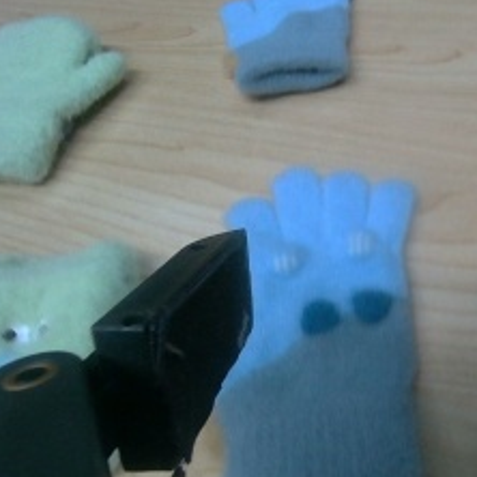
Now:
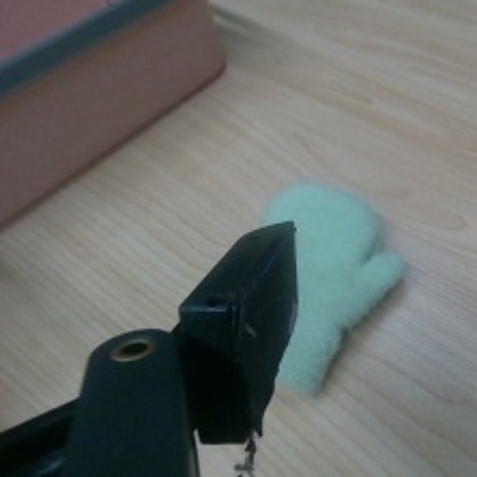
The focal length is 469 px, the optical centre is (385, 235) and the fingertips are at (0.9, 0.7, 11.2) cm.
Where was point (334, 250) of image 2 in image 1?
[46, 62]
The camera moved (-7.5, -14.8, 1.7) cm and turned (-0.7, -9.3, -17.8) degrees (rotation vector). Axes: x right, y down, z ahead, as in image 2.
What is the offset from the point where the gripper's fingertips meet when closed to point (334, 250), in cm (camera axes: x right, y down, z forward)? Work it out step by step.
In image 1: (46, 62)
Lens distortion: small
Without the rotation = (46, 62) rotated by (0.7, 9.3, 17.8) degrees = (210, -6)
Disparity in y = -6 − 250 = -256 px
Pixels from centre = -6 − 235 = -241 px
Depth = (focal length × move down − pixels from centre × move ahead) / disparity = (469 × (-14.8) − (-241) × 1.7) / (-256) = (-6941.2 − (-409.7)) / (-256) = -6531.5 / (-256) = 25.5 cm
Right of the camera = (x − centre x) × depth / focal length = (334 − 385) × 25.5 / 469 = -2.8 cm
Down from the camera = (y − centre y) × depth / focal length = (250 − 235) × 25.5 / 469 = 0.8 cm
Offset = (right, down, depth) − fingertips = (-2.8, 0.8, 25.5) − (0.9, 0.7, 11.2) = (-3.7, 0.1, 14.3) cm
Is that point where the fingertips would close? no
